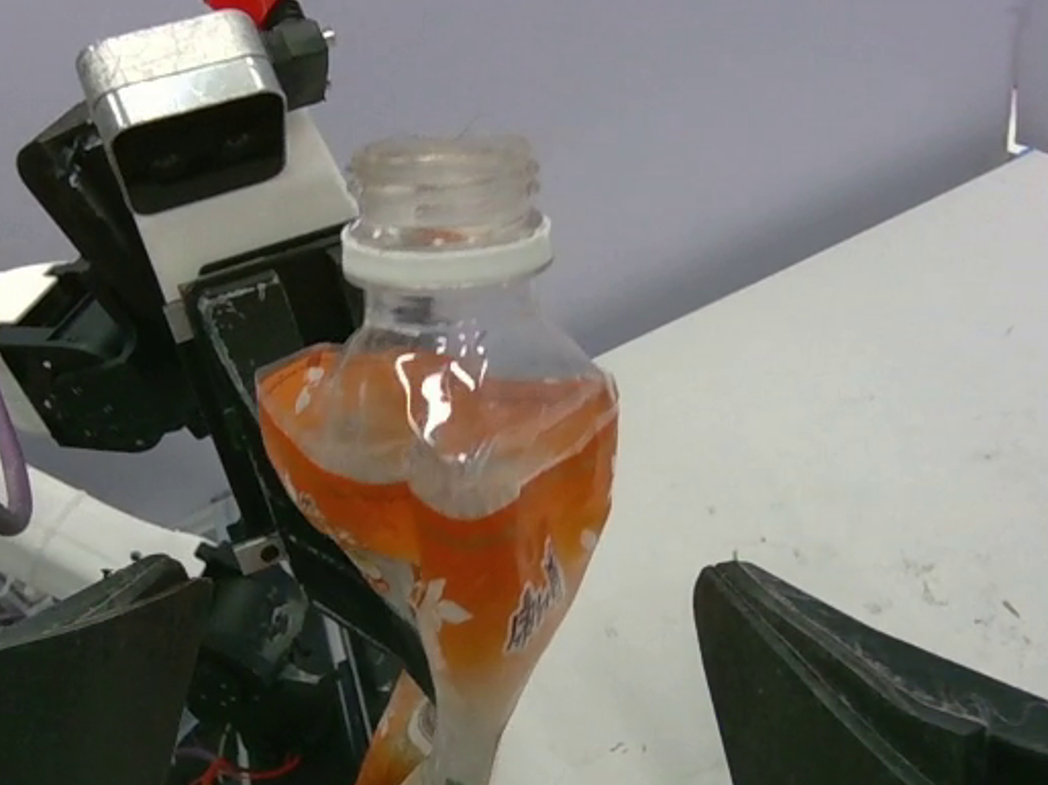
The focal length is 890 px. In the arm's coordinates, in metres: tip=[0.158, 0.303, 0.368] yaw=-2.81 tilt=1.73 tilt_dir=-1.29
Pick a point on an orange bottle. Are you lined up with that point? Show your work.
Orange bottle: pixel (437, 427)
Where the gripper would land, going straight down: (446, 575)
Error right in the picture ≈ 0.011 m
Error up in the picture ≈ -0.004 m
Picture right, in the arm's axes = (cos(yaw), sin(yaw)) = (cos(-2.81), sin(-2.81)) = (-0.946, -0.326)
Picture up, in the arm's axes = (-sin(yaw), cos(yaw)) = (0.326, -0.946)
Move = error right * picture right + error up * picture up = 0.011 * (-0.946, -0.326) + (-0.004) * (0.326, -0.946) = (-0.012, 0.000) m
New position = tip + move = (0.158, 0.303) + (-0.012, 0.000) = (0.146, 0.303) m
Distance to move = sqrt((-0.012)^2 + 0.000^2) = 0.012 m
Lined up (within 0.02 m)? 0.012 < 0.02, so yes
